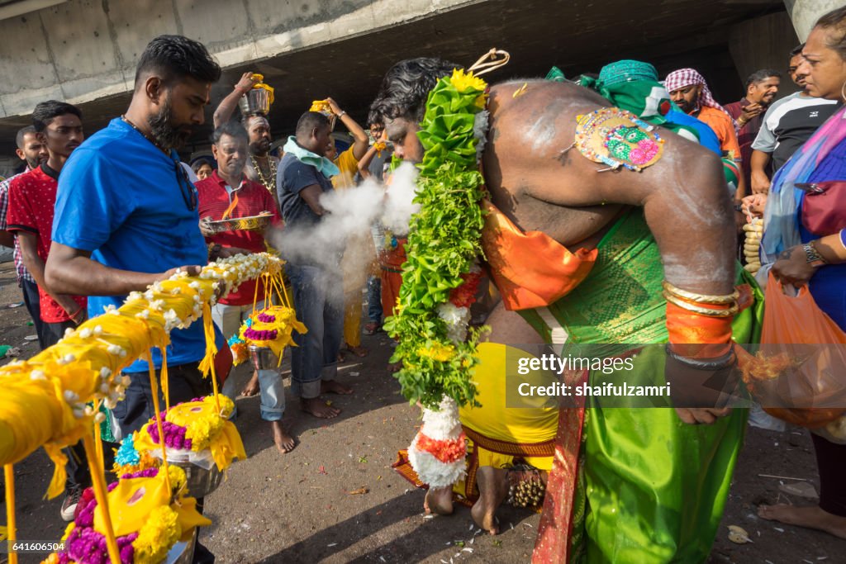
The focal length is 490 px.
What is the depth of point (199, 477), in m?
1.738
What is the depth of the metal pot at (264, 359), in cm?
364.3
